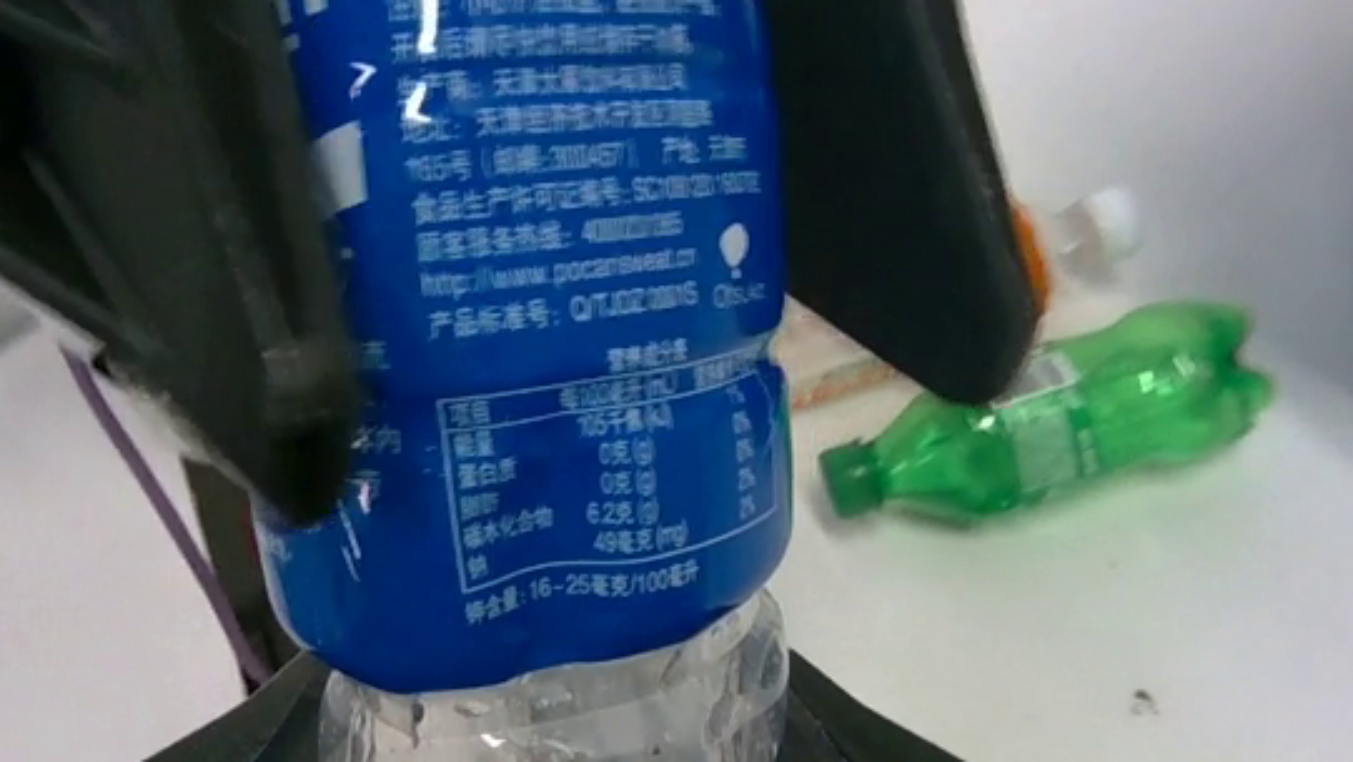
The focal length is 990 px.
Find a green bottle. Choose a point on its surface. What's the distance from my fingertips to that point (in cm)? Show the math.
Where the fingertips would meet: at (550, 651), depth ≈ 14.9 cm
Green bottle: at (1053, 427), depth ≈ 35.5 cm
Forward = object depth - fingertip depth = 35.5 - 14.9 = 20.6 cm
Right of the fingertips ≈ 17.9 cm
Down from the fingertips ≈ -4.8 cm
Straight-line distance = √(forward² + right² + down²) = √(20.6² + 17.9² + (-4.8)²) = 27.7 cm
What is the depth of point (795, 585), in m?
0.42
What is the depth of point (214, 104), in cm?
8.1
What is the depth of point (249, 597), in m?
0.52
